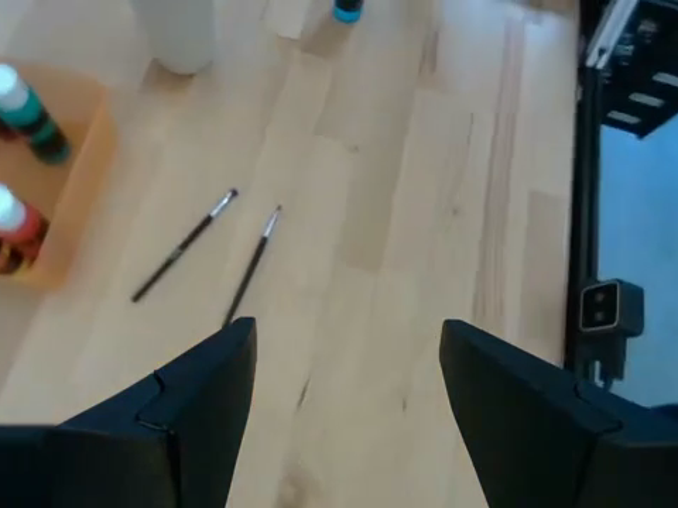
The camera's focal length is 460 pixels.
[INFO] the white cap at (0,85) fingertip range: 36.7 cm.
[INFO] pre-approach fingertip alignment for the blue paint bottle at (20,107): 23.7 cm to the left and 4.5 cm up.
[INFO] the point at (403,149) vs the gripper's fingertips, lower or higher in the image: Higher.
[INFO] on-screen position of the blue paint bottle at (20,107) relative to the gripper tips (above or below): Above.
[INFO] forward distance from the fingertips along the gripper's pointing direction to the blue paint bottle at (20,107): 28.2 cm.
